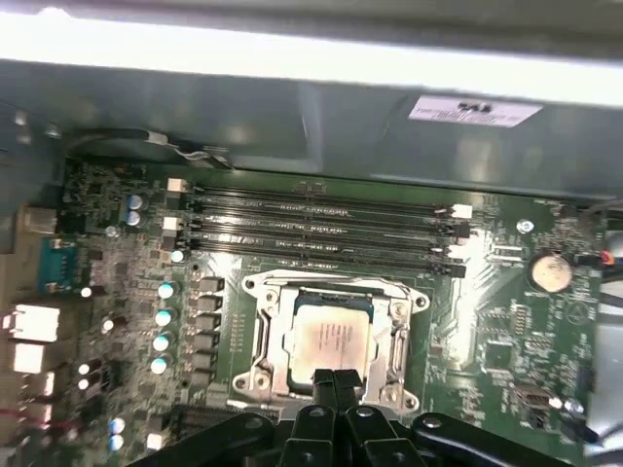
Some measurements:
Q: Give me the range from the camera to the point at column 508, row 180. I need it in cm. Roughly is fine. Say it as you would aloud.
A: Eighteen centimetres.
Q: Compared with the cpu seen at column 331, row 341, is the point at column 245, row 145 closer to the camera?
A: Yes.
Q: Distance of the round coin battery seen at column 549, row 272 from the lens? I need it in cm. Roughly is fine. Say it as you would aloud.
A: Twenty centimetres.
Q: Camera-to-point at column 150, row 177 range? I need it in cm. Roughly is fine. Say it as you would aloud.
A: Twenty-two centimetres.
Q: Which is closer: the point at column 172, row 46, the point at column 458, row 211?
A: The point at column 172, row 46.
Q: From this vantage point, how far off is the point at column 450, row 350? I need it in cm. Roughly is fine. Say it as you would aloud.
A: Twenty-one centimetres.
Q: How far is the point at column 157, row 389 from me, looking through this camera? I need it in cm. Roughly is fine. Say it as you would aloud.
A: Twenty-two centimetres.
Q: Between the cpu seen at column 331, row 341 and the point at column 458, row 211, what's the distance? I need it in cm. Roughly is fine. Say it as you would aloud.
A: Nine centimetres.
